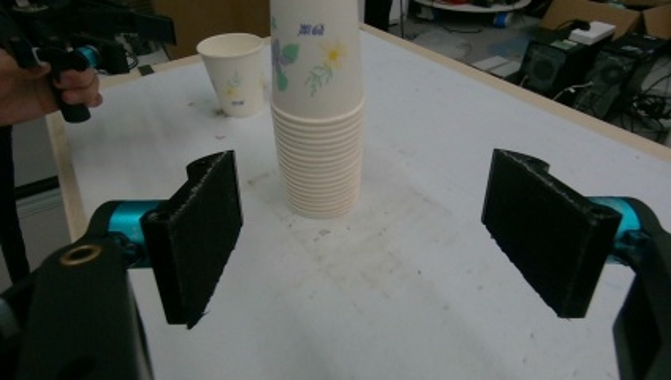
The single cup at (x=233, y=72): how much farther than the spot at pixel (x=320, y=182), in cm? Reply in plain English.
The offset in depth of the single cup at (x=233, y=72) relative to the spot at pixel (x=320, y=182) is 10.7 centimeters.
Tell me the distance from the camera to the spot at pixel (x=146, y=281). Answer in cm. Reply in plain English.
The spot at pixel (x=146, y=281) sits 25.7 centimeters from the camera.
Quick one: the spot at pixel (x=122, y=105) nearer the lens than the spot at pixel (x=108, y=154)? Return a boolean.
False
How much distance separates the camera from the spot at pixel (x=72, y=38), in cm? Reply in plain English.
The spot at pixel (x=72, y=38) appears at a camera distance of 25.8 centimeters.
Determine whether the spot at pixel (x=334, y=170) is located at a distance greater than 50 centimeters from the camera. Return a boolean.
False
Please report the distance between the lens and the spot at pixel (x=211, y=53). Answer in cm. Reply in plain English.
The spot at pixel (x=211, y=53) appears at a camera distance of 40.3 centimeters.
